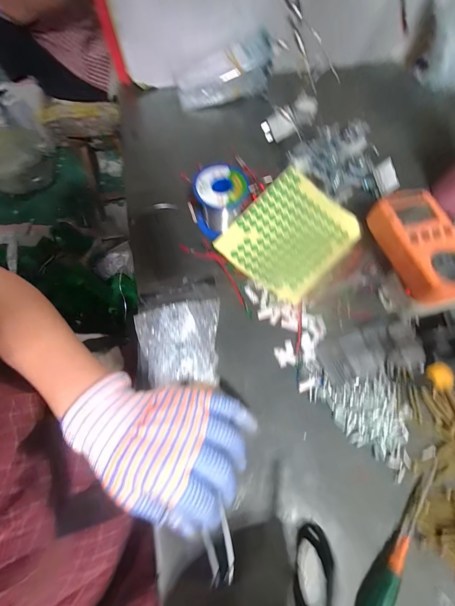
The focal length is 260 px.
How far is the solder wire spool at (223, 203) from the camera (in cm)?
32.5
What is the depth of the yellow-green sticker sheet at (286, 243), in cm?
33.1
